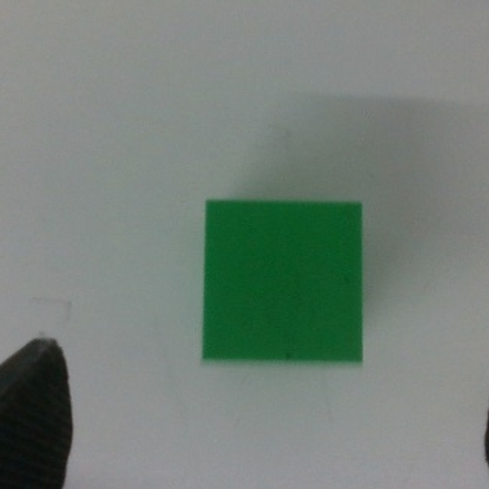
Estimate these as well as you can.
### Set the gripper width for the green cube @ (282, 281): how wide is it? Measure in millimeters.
49 mm

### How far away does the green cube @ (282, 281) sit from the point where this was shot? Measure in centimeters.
21.5 cm

